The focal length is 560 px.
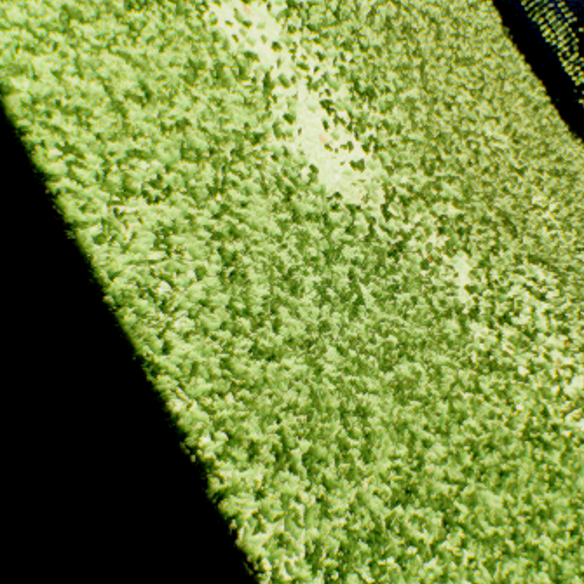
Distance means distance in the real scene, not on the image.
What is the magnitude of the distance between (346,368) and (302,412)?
22.8 inches

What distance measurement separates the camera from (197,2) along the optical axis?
484cm

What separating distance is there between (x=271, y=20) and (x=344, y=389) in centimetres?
402

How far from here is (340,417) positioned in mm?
3661

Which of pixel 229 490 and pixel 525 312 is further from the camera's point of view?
pixel 525 312

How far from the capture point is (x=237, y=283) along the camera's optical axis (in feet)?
11.8

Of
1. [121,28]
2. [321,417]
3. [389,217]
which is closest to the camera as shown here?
[321,417]

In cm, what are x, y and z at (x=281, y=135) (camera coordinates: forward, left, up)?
(473, 7, 132)

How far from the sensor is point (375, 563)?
10.5 ft

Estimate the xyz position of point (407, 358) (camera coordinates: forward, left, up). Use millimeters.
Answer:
(4453, -943, -538)

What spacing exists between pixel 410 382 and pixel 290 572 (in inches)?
71.4

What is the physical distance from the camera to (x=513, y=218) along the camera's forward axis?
782 cm

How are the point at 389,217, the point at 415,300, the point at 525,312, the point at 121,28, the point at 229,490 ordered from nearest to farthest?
the point at 229,490 < the point at 121,28 < the point at 415,300 < the point at 389,217 < the point at 525,312

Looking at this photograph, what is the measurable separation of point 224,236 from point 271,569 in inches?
78.3

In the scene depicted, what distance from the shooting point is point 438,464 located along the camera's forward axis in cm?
407

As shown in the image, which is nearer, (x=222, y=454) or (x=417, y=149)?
(x=222, y=454)

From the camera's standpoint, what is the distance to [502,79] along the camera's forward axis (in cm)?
1156

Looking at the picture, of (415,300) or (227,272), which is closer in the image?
(227,272)

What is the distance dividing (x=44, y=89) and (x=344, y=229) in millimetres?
2365

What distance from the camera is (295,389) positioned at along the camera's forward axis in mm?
3468

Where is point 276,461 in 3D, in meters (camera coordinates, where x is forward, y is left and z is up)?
(3.16, 0.08, -0.95)

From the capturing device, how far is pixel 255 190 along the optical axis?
4.18 metres

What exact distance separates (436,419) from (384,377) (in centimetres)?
60
